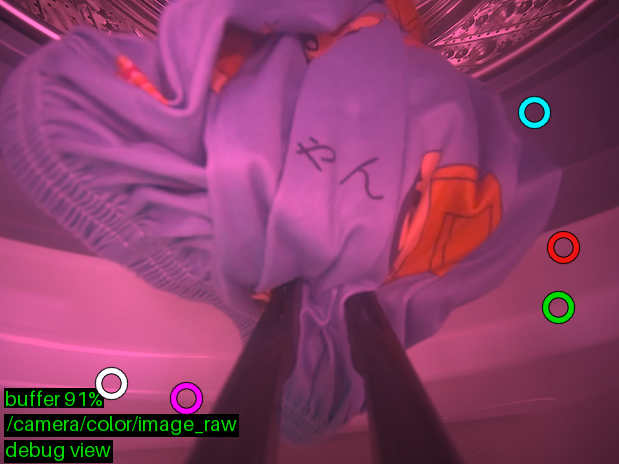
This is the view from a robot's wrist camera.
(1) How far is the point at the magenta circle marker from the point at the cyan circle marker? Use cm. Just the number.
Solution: 19.7
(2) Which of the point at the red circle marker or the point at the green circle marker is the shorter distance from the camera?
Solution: point at the red circle marker
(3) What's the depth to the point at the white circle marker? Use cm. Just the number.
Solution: 14.3
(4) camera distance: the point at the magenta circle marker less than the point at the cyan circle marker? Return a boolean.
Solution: false
